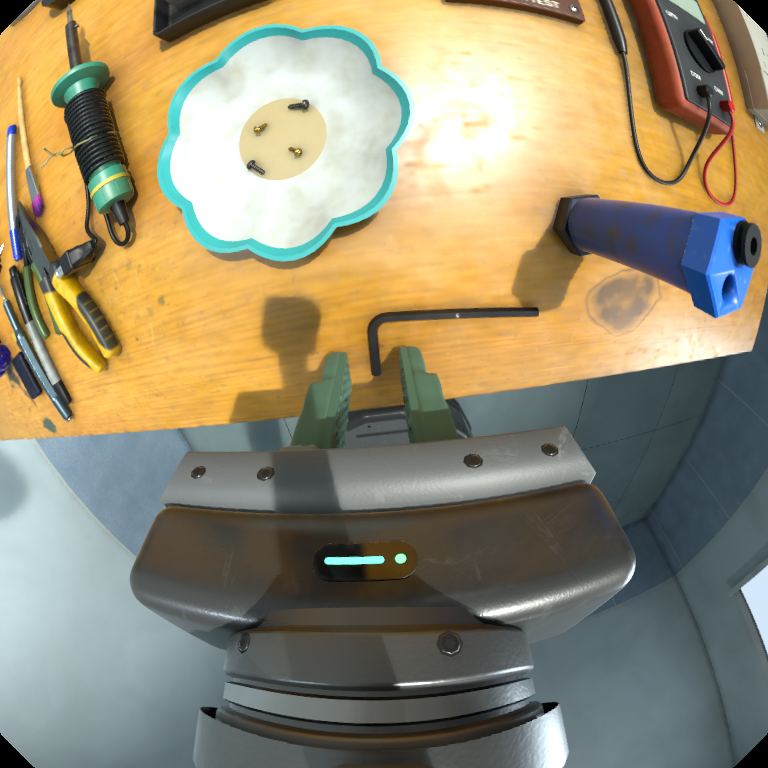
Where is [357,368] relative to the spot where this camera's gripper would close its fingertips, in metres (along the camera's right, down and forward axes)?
(-0.010, 0.001, 0.015)

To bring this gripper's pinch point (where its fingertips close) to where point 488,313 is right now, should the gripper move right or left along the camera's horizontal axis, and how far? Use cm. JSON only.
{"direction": "right", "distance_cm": 6.0}

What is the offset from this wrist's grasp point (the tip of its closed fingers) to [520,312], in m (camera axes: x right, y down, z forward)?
(0.078, -0.029, -0.009)

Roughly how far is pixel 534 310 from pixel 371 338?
91mm

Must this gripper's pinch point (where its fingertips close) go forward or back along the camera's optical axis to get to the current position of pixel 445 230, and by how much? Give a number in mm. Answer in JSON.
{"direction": "back", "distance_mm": 25}

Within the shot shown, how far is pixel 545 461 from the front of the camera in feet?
0.220

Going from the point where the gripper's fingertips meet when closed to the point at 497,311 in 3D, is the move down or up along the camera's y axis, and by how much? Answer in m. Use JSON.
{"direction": "up", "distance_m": 0.029}

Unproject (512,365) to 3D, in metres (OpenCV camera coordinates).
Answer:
(0.077, -0.011, 0.177)

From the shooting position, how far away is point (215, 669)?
34.45 inches

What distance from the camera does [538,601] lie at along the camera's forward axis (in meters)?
0.040

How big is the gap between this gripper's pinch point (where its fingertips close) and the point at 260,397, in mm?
80

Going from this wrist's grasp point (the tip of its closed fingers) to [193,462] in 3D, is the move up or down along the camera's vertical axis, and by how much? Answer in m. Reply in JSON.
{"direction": "down", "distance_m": 0.031}

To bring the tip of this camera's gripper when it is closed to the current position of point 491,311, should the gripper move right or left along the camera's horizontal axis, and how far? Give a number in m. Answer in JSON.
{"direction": "right", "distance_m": 0.061}

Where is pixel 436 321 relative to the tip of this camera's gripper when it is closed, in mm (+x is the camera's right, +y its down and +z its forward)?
(33, -24, 0)

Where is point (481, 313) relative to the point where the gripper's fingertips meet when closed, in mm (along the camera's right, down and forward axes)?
(56, -28, -8)

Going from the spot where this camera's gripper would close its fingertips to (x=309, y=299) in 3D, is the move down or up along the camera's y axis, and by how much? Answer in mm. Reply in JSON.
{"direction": "up", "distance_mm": 35}

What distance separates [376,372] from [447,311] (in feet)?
0.168

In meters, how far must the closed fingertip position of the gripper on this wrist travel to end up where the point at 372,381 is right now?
0.021

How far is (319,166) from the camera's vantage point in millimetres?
119
